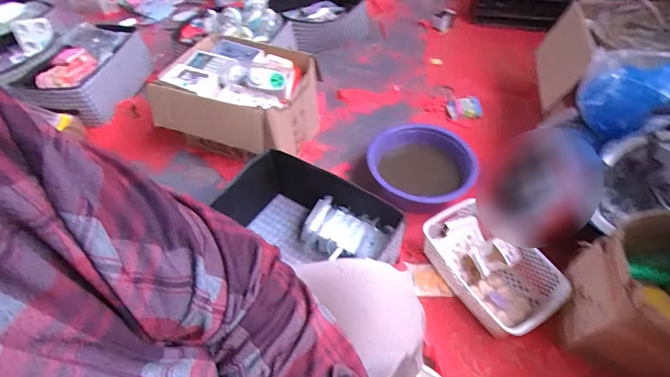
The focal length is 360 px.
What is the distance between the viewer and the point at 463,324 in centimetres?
80.6

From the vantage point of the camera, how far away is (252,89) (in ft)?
3.286

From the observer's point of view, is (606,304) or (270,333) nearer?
(270,333)

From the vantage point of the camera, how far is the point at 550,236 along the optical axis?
84.5 centimetres

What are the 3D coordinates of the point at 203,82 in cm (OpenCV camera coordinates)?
(-38.1, -30.8, 103.4)

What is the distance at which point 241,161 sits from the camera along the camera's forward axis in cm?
117.3

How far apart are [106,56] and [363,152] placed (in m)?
1.088

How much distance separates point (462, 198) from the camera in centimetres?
89.4

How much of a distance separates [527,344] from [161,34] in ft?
6.861

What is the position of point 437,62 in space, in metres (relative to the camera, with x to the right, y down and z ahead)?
(0.405, -0.498, 1.416)

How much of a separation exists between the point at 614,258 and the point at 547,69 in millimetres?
876

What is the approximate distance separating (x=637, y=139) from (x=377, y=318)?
0.666 metres

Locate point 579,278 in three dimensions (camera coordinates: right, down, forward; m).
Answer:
(0.496, 0.183, 0.724)

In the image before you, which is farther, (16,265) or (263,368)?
(263,368)

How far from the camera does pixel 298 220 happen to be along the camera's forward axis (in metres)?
1.028

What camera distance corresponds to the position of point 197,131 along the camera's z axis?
3.413 feet

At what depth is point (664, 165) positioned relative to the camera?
0.728 meters

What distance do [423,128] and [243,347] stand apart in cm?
92.1

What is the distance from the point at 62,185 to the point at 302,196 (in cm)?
87.9

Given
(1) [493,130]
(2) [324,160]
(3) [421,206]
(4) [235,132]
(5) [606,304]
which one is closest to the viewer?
(5) [606,304]

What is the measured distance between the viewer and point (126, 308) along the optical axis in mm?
193

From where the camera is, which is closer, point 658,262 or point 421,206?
point 658,262

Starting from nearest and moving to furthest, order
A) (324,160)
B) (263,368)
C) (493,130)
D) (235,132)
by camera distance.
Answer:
(263,368) < (235,132) < (324,160) < (493,130)
